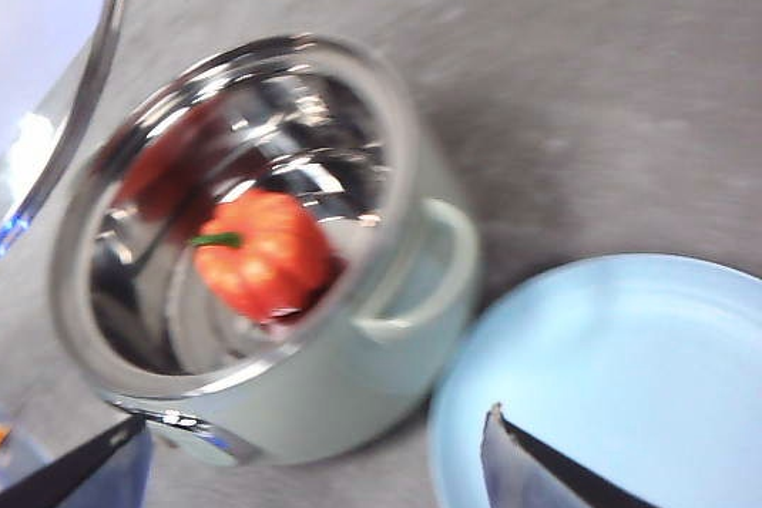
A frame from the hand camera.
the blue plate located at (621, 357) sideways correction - Right 16.4 cm
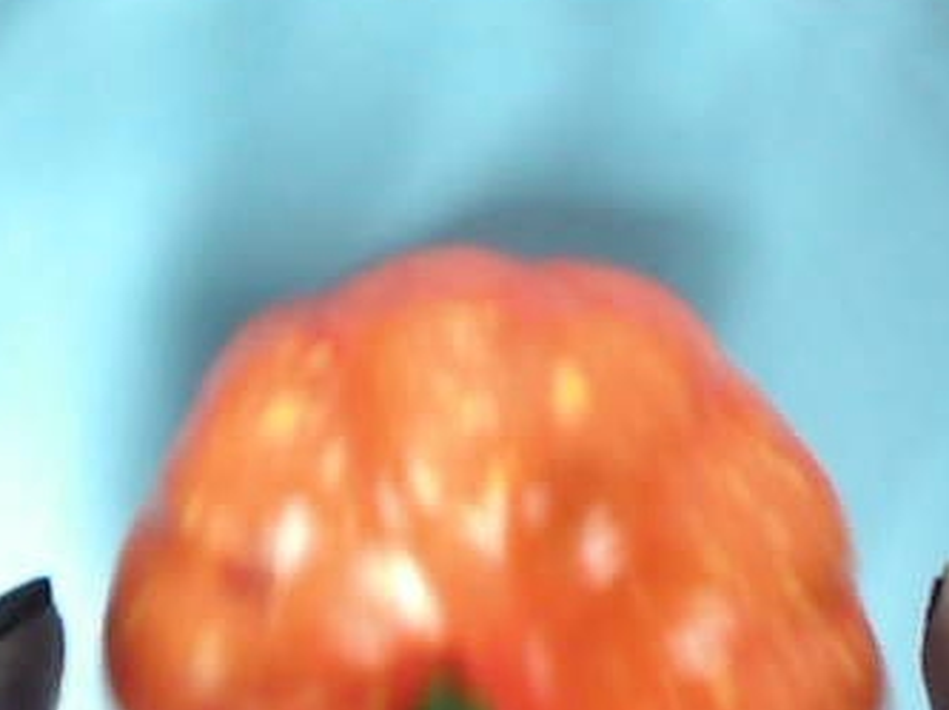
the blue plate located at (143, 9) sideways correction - Left 4.4 cm
